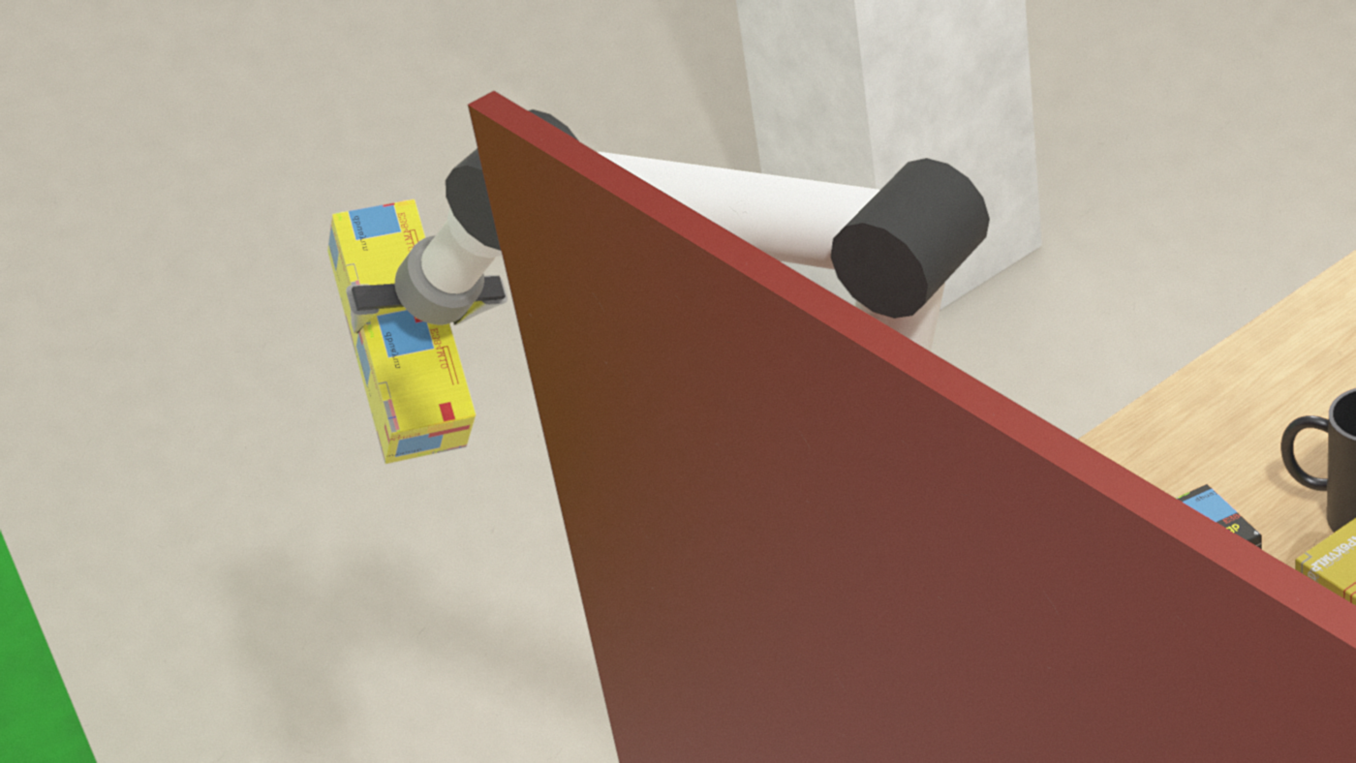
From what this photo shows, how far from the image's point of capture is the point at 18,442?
3.676 meters

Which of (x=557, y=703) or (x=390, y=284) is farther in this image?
(x=557, y=703)

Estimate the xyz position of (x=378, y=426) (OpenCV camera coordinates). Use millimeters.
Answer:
(-242, 36, 2053)

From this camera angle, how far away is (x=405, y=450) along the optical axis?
204.1cm

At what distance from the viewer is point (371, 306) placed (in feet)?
6.499

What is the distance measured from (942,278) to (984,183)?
6.366 ft

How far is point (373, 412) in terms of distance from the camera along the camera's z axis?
2062mm

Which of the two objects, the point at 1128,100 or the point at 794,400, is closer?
the point at 794,400

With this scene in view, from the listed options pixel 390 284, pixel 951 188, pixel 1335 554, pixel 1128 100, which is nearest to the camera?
pixel 951 188

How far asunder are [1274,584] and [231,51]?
3.592m

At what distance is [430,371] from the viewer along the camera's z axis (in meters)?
2.022

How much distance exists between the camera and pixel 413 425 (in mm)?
2001

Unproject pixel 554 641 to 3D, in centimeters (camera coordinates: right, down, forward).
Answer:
(-15.5, 32.6, 318.8)

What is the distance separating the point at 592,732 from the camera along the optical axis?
305.5 cm

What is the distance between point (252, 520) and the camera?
136.23 inches

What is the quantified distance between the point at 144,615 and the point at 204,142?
1161mm

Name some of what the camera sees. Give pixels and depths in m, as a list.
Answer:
- box (398, 341): 2.027 m

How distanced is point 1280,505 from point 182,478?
196.7 cm
